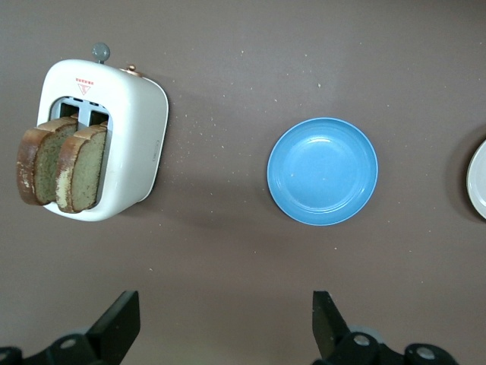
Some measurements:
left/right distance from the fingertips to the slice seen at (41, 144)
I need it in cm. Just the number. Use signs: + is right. -22.5
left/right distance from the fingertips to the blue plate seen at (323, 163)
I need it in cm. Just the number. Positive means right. +15.3
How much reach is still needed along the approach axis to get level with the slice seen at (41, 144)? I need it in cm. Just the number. 18.0
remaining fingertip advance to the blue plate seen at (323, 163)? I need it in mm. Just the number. 386
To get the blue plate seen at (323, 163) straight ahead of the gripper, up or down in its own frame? up
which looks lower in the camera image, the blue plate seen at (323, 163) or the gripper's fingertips the gripper's fingertips
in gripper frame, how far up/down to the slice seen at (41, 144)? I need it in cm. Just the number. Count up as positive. +9.5
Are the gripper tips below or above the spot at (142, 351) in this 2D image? above
